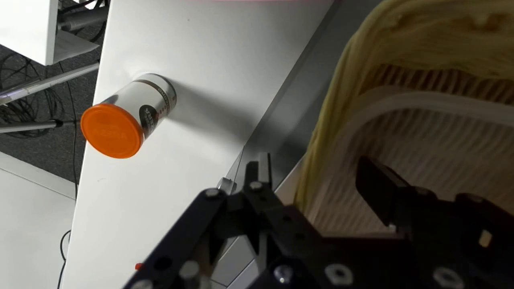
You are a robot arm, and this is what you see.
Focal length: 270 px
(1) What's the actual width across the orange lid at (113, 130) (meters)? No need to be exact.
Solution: 0.08 meters
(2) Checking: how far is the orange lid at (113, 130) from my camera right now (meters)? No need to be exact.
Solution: 0.34 meters
